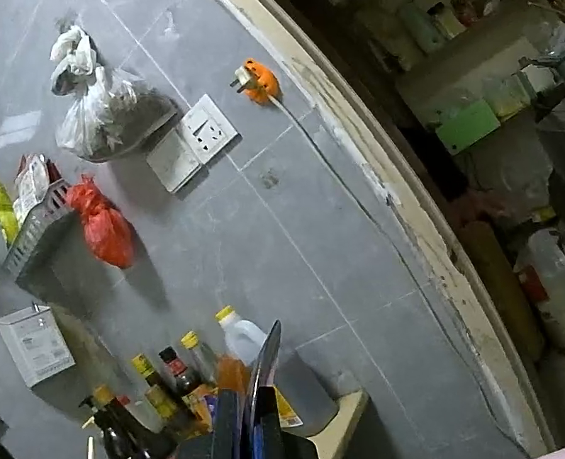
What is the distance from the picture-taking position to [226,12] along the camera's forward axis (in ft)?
2.016

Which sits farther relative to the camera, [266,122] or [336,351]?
[336,351]

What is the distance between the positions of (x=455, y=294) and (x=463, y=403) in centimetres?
19.5

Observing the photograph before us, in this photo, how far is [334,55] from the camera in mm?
680

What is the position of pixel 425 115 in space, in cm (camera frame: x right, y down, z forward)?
(61.3, -49.8, 175.3)

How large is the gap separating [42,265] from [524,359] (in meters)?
1.057

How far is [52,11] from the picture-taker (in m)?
0.735

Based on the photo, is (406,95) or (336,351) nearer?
(336,351)

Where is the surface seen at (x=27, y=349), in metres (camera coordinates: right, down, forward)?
(-0.513, 0.232, 0.746)

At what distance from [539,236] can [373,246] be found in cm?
110.7

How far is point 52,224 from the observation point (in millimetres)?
766

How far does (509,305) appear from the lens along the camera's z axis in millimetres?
1356

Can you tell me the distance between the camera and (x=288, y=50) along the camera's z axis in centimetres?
60.7

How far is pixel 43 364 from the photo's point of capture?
75.8 centimetres

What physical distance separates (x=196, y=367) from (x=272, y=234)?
0.337 m

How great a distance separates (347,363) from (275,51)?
50.9 cm

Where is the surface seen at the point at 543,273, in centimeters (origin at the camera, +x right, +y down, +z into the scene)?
(91.0, 11.8, 131.5)

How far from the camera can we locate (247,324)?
2.233 ft

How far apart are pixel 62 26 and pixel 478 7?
156.2cm

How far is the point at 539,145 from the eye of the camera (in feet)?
5.054

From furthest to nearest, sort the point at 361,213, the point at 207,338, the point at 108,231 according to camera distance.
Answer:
the point at 207,338, the point at 108,231, the point at 361,213

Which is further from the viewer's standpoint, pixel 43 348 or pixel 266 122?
pixel 43 348

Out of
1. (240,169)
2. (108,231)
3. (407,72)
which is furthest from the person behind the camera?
(407,72)
